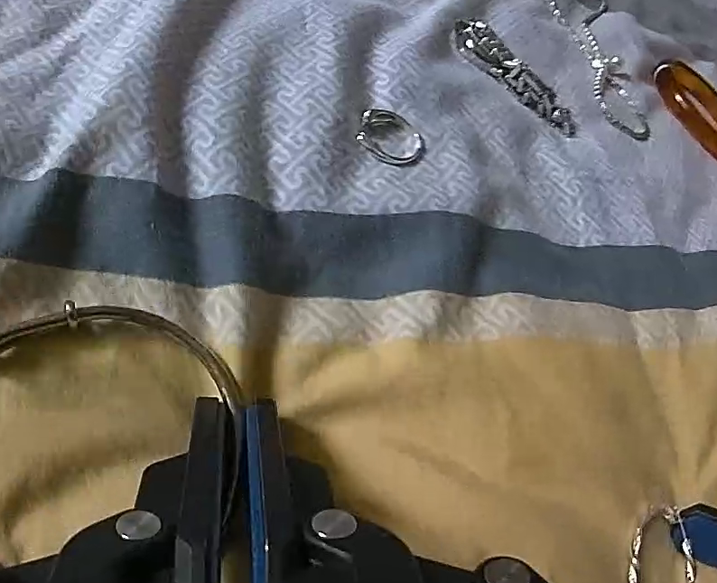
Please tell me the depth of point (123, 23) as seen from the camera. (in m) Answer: 0.150
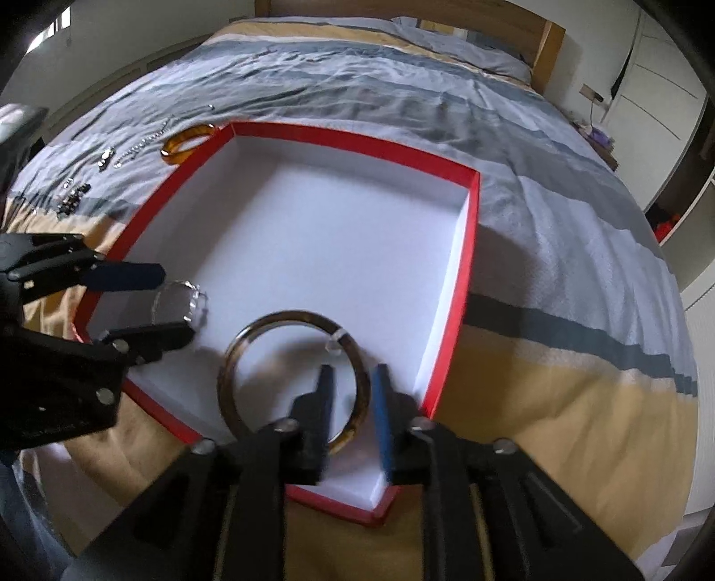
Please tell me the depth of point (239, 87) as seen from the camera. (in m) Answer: 0.340
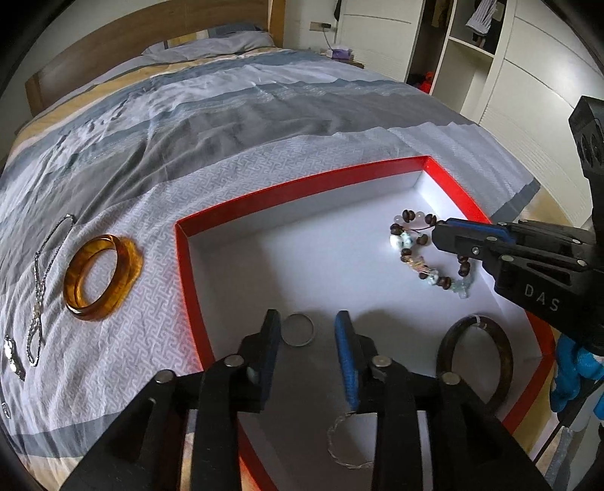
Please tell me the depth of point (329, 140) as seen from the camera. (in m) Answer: 0.230
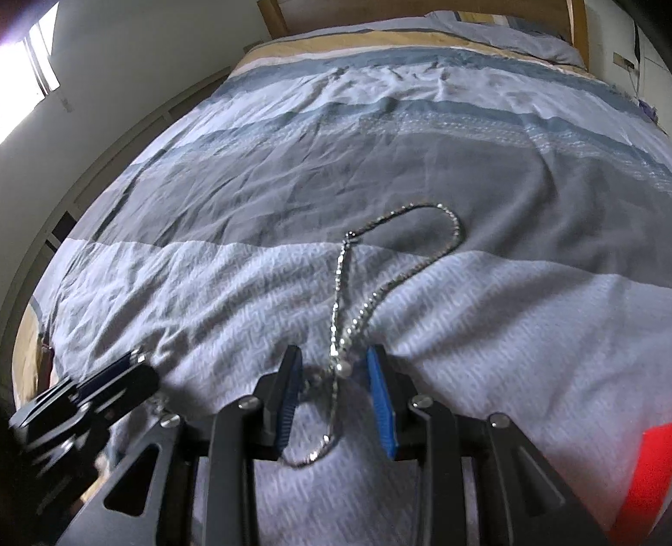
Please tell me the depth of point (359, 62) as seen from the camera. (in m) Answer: 0.560
